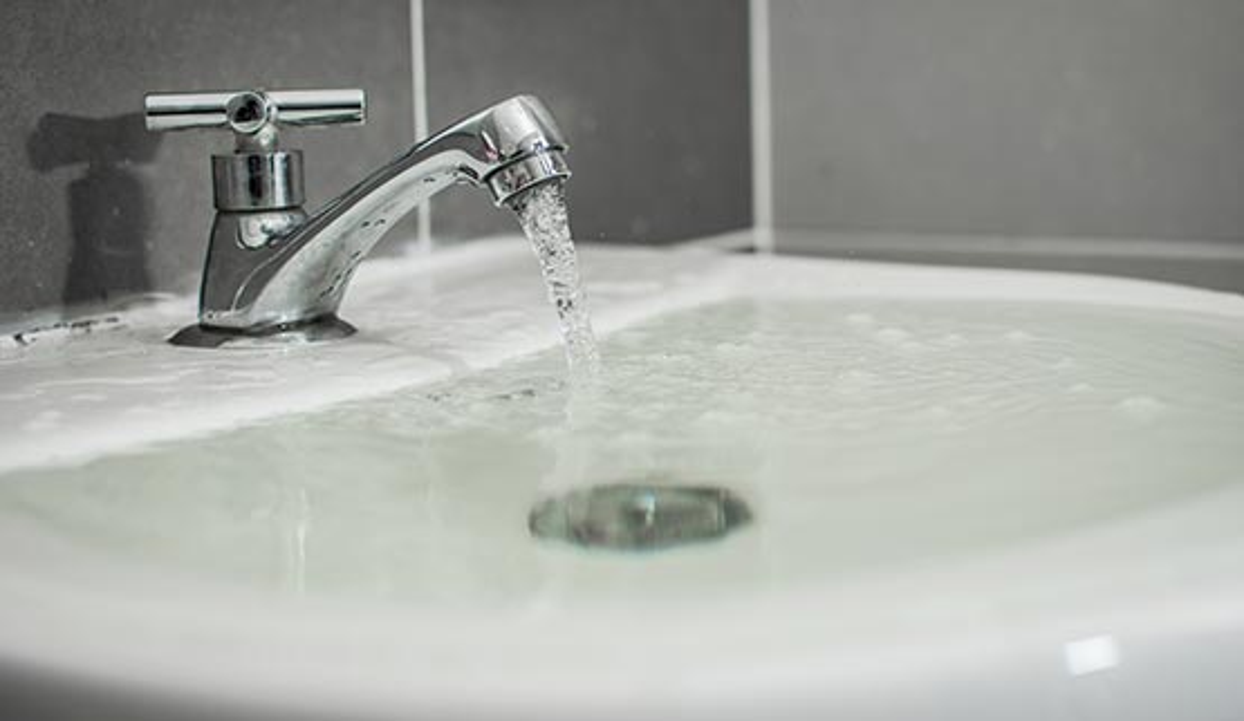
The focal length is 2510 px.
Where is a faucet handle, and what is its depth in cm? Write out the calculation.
Pixel: (254, 110)
Edge pixels: (146, 113), (366, 108)
Apparent size = √((366 - 146)² + (113 - 108)²) = 220 px
True size ≈ 6.7 cm
Distance = focal length · true size / apparent size = 2510 · 6.7 / 220 = 76.4 cm
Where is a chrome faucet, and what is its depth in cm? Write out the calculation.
Pixel: (330, 242)
Edge pixels: (209, 242), (554, 126)
Apparent size = √((554 - 209)² + (242 - 126)²) = 364 px
True size ≈ 11.2 cm
Distance = focal length · true size / apparent size = 2510 · 11.2 / 364 = 77.2 cm
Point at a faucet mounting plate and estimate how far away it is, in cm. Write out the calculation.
Pixel: (265, 334)
Edge pixels: (169, 339), (355, 330)
Apparent size = √((355 - 169)² + (339 - 330)²) = 186 px
True size ≈ 5.8 cm
Distance = focal length · true size / apparent size = 2510 · 5.8 / 186 = 78.3 cm
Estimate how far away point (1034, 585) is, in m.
0.525
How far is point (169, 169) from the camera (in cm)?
83.5
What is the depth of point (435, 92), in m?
0.964
